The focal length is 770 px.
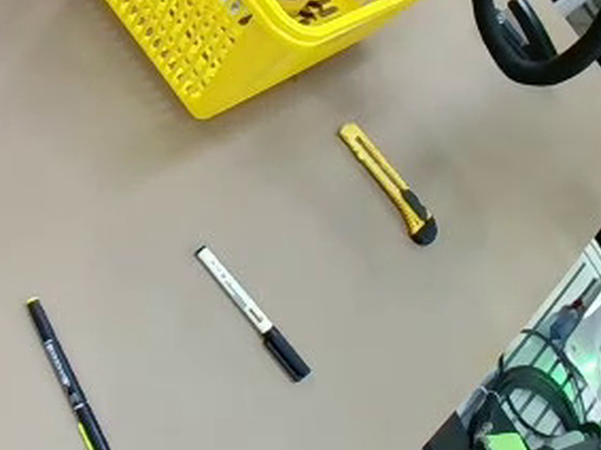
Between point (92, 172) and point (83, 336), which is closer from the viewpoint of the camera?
point (83, 336)

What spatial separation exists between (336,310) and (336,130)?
0.192 m

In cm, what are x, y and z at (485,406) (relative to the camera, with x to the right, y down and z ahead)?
(22.9, 22.1, 91.2)

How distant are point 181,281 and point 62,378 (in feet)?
0.434

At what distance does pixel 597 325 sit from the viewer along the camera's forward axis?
1.078 meters

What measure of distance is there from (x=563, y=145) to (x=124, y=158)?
0.614 m

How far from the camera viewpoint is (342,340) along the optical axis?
67.3 centimetres

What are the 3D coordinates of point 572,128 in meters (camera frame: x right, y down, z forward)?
(0.377, -0.131, 1.017)

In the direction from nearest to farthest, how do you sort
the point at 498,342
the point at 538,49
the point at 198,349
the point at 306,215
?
the point at 198,349 → the point at 306,215 → the point at 498,342 → the point at 538,49

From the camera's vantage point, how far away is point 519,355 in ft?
3.289

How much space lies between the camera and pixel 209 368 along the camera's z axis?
59.5 centimetres

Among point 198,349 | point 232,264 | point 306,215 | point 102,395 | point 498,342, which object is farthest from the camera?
point 498,342

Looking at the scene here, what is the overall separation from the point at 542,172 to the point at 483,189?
0.126m

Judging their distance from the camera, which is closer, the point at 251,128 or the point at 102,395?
the point at 102,395

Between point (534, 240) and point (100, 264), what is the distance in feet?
1.695

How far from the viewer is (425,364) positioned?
71.3cm

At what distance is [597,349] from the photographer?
41.62 inches

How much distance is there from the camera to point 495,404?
923 mm

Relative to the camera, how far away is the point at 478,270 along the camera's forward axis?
2.628 feet

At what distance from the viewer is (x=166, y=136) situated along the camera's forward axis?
0.659m

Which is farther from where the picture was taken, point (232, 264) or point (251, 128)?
point (251, 128)

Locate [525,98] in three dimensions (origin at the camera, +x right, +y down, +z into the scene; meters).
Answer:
(0.299, -0.164, 0.981)

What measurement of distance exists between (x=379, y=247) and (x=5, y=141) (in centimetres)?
35.9
